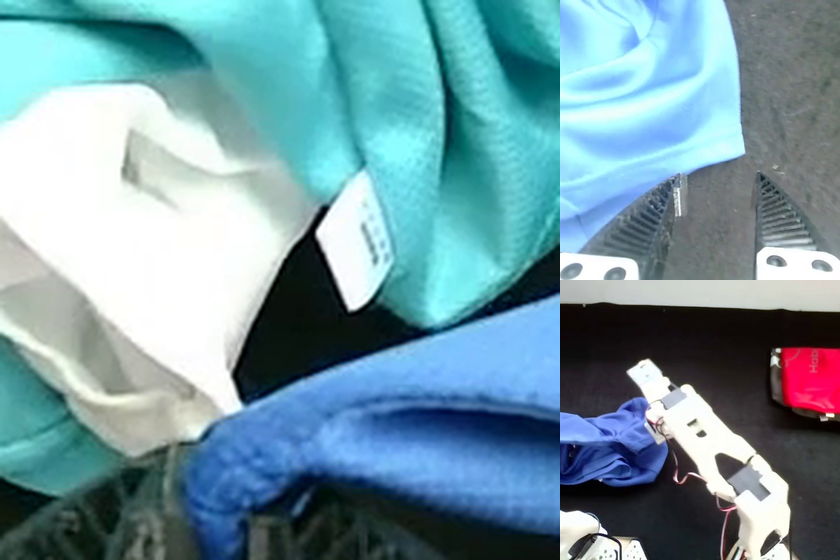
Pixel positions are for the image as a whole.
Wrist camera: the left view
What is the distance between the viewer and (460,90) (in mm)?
169

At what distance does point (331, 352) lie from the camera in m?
0.226

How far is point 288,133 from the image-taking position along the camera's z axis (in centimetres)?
16.0

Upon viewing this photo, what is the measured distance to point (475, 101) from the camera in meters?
0.170

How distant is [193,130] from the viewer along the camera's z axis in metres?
0.160

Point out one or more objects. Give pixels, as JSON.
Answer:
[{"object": "white shirt", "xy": [121, 245]}]
